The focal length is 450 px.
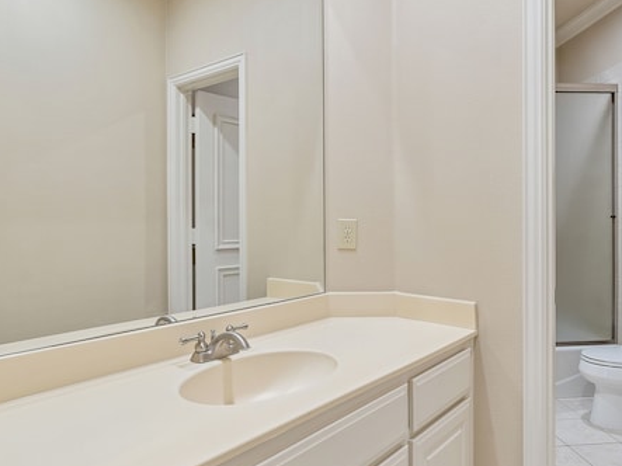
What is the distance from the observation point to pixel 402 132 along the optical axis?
178 cm

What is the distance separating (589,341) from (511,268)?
2086 mm

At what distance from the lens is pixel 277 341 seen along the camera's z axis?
146 cm

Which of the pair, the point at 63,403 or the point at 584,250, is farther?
the point at 584,250

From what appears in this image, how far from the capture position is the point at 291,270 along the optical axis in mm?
1716

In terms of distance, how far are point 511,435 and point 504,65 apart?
1281 millimetres

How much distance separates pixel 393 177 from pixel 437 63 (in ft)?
1.52

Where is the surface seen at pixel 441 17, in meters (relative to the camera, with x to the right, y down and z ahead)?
(0.50, -0.82, 1.66)

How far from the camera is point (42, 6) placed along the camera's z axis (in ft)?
3.52

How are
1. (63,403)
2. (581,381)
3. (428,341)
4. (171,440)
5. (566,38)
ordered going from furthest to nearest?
(566,38), (581,381), (428,341), (63,403), (171,440)

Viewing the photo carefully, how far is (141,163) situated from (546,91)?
4.23ft

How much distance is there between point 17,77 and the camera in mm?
1033

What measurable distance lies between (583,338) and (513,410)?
6.43 feet

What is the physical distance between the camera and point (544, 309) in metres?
1.45

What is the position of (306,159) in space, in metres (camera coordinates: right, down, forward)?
(-0.01, -0.29, 1.77)

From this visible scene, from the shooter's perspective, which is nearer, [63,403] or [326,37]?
[63,403]

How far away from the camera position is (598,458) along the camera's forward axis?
6.97ft

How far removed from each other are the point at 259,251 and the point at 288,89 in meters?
0.64

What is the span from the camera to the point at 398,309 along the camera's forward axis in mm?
1795

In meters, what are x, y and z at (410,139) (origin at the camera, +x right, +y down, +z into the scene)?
(0.40, -0.37, 1.76)

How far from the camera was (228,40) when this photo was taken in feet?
4.93

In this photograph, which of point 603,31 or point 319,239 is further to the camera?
point 603,31

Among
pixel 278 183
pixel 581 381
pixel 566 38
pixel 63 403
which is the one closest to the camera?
pixel 63 403
